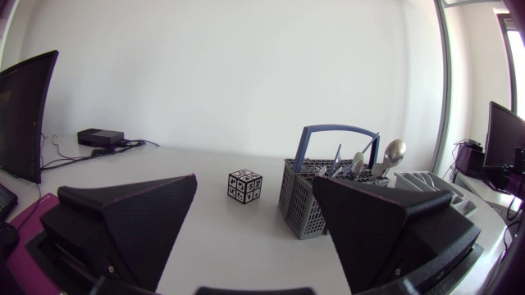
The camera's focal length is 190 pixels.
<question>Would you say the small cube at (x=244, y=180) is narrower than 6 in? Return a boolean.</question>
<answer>true</answer>
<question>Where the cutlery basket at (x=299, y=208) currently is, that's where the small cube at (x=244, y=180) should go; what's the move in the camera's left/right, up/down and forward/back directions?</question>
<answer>4.2 in right, 1.1 in down, 4.1 in back</answer>
